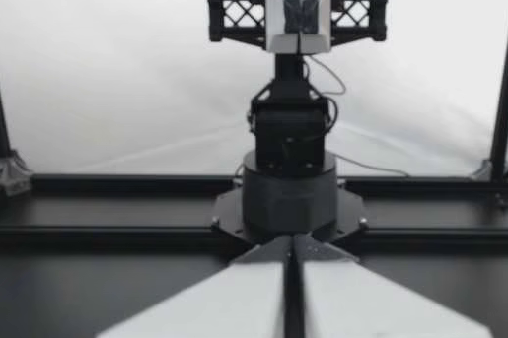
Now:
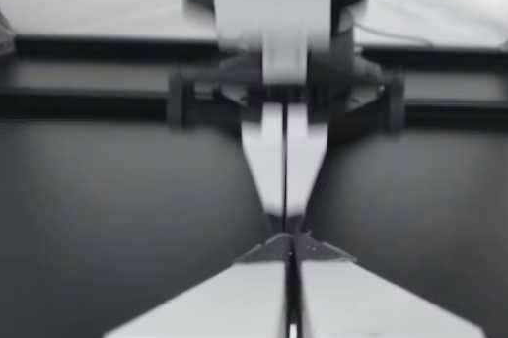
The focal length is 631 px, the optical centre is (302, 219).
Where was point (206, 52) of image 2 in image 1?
[205, 188]
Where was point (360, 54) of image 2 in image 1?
[343, 186]
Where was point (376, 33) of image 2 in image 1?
[357, 165]
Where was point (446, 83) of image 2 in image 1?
[423, 211]
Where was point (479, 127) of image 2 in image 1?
[454, 252]
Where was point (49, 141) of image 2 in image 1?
[62, 275]
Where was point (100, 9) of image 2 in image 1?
[107, 150]
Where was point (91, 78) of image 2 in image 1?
[99, 214]
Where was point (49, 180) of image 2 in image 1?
[63, 313]
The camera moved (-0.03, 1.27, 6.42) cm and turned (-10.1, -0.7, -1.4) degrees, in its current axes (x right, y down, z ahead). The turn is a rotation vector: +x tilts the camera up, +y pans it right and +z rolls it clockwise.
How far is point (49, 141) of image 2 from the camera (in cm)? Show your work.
Match in image 1: (62, 275)
Lens distortion: small
Corrected for the turn = (62, 275) rotated by (10.1, 0.7, 1.4) degrees = (71, 158)
Shift in x = 71 − 49 = 22 px
Pixels from centre = 71 − 302 = -231 px
Depth = (focal length × move right − pixels from centre × move ahead) / shift = (631 × (-0.03) − (-231) × 6.42) / 22 = (-18.93 − (-1483.02)) / 22 = 1464.09 / 22 = 66.5 cm
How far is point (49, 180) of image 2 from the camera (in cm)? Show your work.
Match in image 1: (63, 313)
Lens distortion: small
Corrected for the turn = (63, 313) rotated by (10.1, 0.7, 1.4) degrees = (73, 195)
Shift in x = 73 − 49 = 24 px
Pixels from centre = 73 − 302 = -229 px
Depth = (focal length × move right − pixels from centre × move ahead) / shift = (631 × (-0.03) − (-229) × 6.42) / 24 = (-18.93 − (-1470.18)) / 24 = 1451.25 / 24 = 60.5 cm
